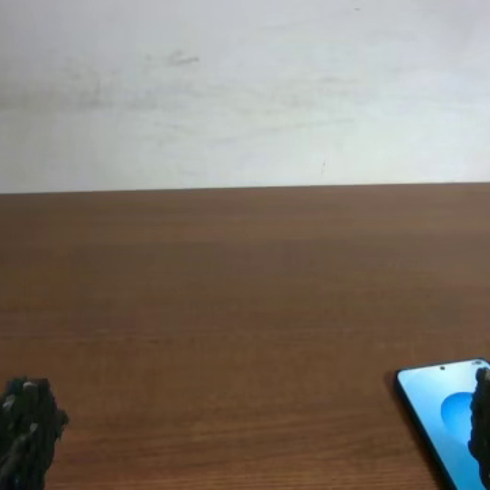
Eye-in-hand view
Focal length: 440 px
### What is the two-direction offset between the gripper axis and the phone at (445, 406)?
11.8 cm to the right, then 15.1 cm down

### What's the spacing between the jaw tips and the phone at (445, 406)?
About 24.0 cm

